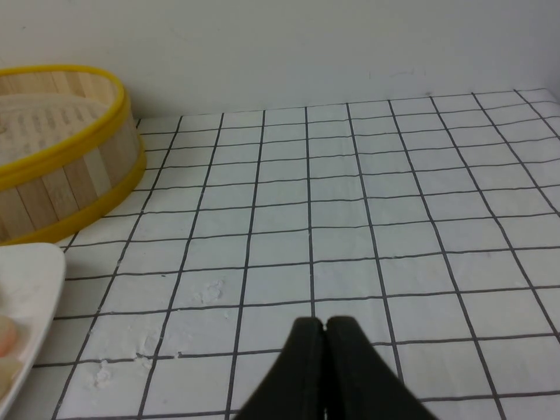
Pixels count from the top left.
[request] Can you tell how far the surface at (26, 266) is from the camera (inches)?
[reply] 15.1
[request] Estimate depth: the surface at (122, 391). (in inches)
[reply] 11.9
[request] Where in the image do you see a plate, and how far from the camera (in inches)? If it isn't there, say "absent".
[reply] (34, 274), 14.9 inches
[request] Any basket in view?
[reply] Yes
